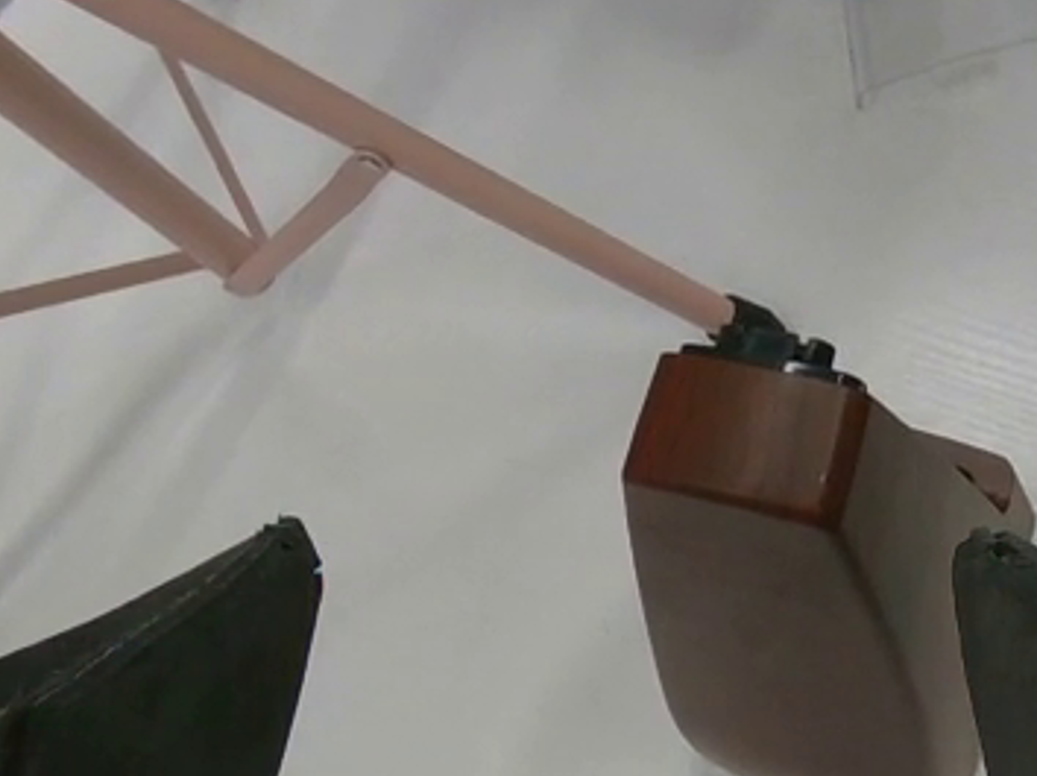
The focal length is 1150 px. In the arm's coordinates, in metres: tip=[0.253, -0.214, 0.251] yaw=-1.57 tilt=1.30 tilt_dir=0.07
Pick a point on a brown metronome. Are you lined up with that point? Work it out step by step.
Brown metronome: at (801, 519)
Going straight down, the gripper lands at: (795, 712)
Error right in the picture: about 0.016 m
Error up in the picture: about 0.017 m
Picture right, in the arm's axes = (cos(yaw), sin(yaw)) = (cos(-1.57), sin(-1.57)) = (0.001, -1.000)
Picture up, in the arm's axes = (-sin(yaw), cos(yaw)) = (1.000, 0.001)
Move = error right * picture right + error up * picture up = 0.016 * (0.001, -1.000) + 0.017 * (1.000, 0.001) = (0.017, -0.016) m
New position = tip + move = (0.253, -0.214) + (0.017, -0.016) = (0.270, -0.230) m
Length of the move = sqrt(0.017^2 + (-0.016)^2) = 0.023 m
Lined up (within 0.02 m)? 0.023 >= 0.02, so no
